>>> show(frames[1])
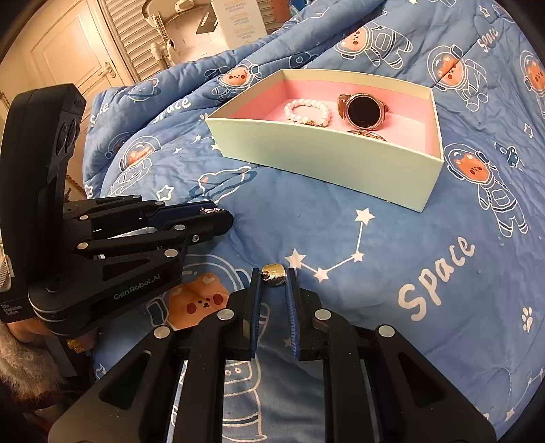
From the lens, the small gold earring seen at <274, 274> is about 0.120 m away.
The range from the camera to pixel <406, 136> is 0.173 m.
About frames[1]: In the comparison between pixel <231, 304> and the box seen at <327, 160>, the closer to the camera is pixel <231, 304>.
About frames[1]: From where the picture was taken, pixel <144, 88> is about 0.244 m away.
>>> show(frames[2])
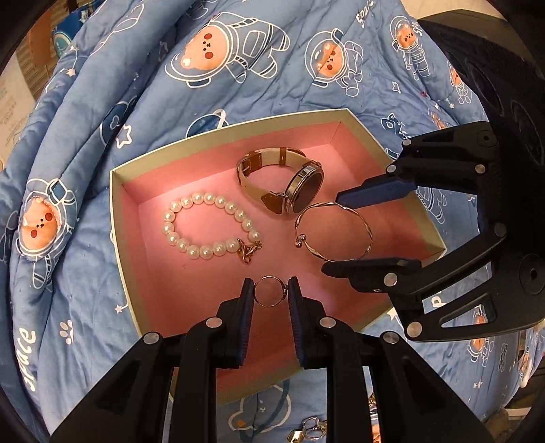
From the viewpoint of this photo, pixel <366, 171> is 0.172 m away.
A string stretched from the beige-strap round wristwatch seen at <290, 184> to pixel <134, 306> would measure 0.116 m.
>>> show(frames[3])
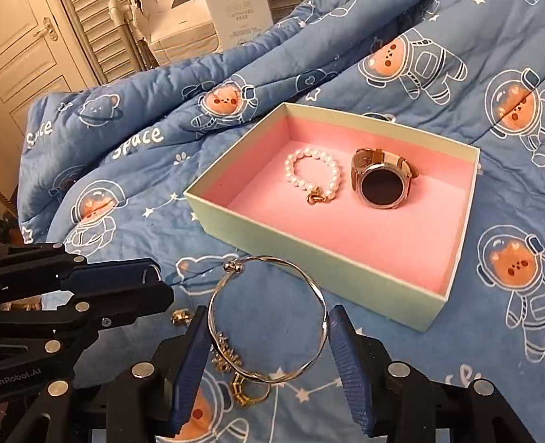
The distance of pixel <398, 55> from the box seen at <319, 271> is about 0.231 m.
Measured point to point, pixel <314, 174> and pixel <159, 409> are 0.249 m apart.
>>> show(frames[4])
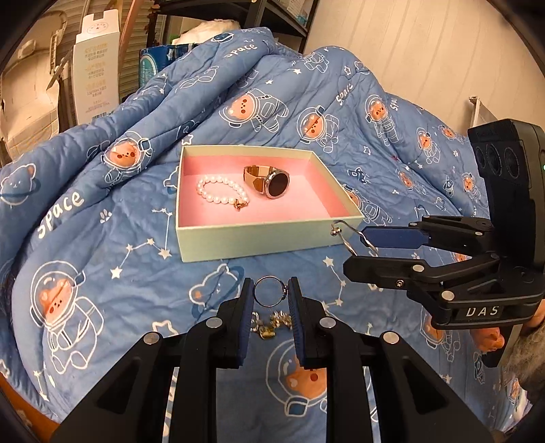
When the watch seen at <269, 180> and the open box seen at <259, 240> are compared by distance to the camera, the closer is the open box.
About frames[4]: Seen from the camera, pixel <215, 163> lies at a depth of 0.279 m.
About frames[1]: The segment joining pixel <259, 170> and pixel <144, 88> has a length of 0.264 m.
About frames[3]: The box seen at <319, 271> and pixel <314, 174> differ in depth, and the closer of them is the box seen at <319, 271>.
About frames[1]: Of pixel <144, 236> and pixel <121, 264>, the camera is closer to pixel <121, 264>.
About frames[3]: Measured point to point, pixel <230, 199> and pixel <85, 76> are 2.028 m apart.
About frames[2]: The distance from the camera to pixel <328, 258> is 0.153 m.
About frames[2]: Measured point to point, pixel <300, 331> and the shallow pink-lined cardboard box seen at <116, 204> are 0.121 m apart.
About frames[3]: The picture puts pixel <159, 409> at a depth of 0.063 m.
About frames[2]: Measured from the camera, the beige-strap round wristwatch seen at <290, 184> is 0.133 m away.
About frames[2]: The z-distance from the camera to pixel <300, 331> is 0.077 m.
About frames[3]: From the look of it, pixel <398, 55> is 0.251 m from the camera.
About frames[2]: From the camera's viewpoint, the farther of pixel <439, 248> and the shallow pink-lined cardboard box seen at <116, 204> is pixel <439, 248>.
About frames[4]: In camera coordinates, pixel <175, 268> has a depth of 0.180 m.
